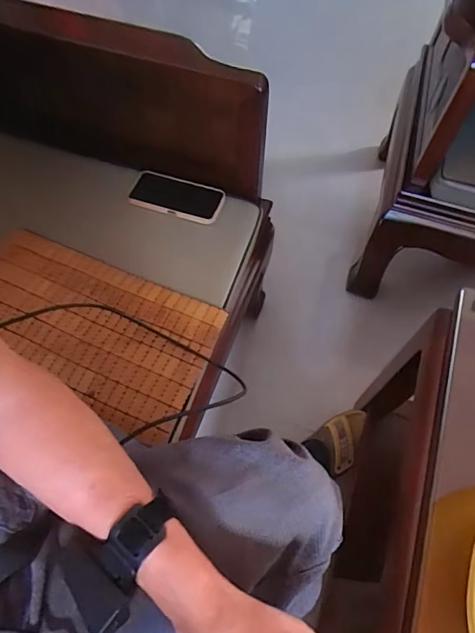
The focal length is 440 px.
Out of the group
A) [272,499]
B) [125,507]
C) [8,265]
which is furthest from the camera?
[8,265]

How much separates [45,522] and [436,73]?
113.3 cm

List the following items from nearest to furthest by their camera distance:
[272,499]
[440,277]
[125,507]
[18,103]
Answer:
1. [125,507]
2. [272,499]
3. [18,103]
4. [440,277]

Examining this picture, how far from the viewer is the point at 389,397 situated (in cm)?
88.1

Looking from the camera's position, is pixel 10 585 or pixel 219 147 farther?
pixel 219 147

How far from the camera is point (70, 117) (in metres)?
0.862

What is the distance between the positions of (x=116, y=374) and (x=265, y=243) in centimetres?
43.8

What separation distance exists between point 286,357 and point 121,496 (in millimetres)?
1247

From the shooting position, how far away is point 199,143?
762 mm

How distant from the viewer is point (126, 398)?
0.604 meters

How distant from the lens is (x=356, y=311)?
150.4 centimetres

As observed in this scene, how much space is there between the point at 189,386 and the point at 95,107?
0.568 meters

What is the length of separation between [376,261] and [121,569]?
0.892 metres

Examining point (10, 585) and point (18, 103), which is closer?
point (10, 585)

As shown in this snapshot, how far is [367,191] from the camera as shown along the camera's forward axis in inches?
55.19

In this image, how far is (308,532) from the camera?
39.5 centimetres

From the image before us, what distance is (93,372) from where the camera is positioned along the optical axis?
620 mm

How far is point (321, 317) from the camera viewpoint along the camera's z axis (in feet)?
5.062

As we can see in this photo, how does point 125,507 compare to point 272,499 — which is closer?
point 125,507

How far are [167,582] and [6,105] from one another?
91.5cm

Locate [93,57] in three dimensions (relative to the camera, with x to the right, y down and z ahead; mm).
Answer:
(-248, -448, 763)

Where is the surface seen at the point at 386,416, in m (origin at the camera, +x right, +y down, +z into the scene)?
(0.303, 0.203, 0.895)

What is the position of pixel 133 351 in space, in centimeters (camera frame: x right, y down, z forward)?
(-14.9, 5.1, 63.4)
